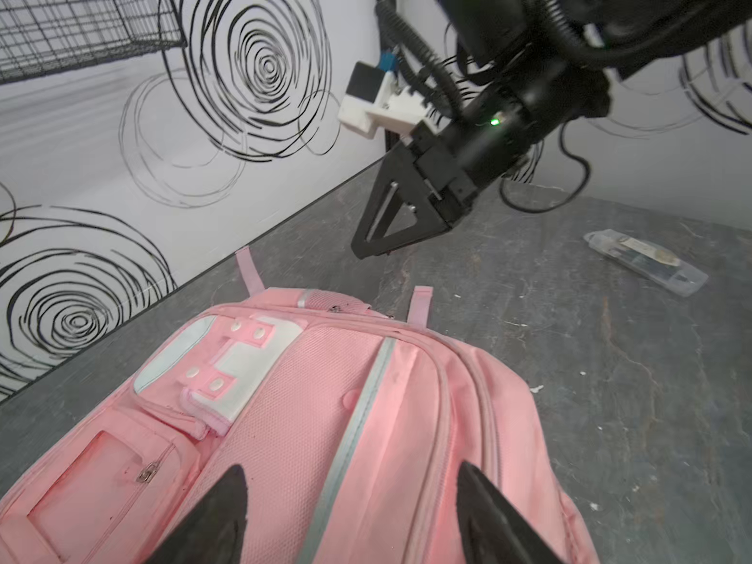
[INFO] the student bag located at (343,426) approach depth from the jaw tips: 0.092 m
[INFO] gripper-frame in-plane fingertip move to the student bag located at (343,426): left 0.004 m / down 0.080 m
